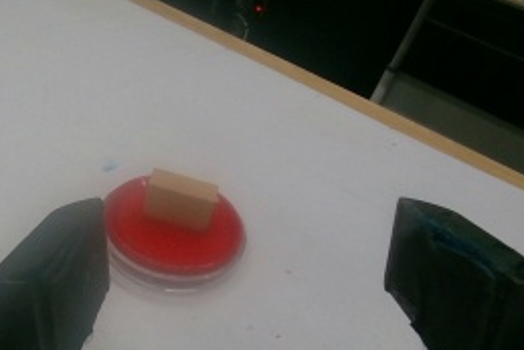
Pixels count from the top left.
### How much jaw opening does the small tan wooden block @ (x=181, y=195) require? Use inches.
about 0.9 inches

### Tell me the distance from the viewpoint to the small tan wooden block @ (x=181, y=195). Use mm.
about 220 millimetres

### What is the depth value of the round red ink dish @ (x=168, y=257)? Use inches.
about 8.5 inches

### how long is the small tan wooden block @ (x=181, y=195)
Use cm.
about 3.6 centimetres

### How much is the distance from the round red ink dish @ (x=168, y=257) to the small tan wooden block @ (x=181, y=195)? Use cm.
about 3.2 centimetres

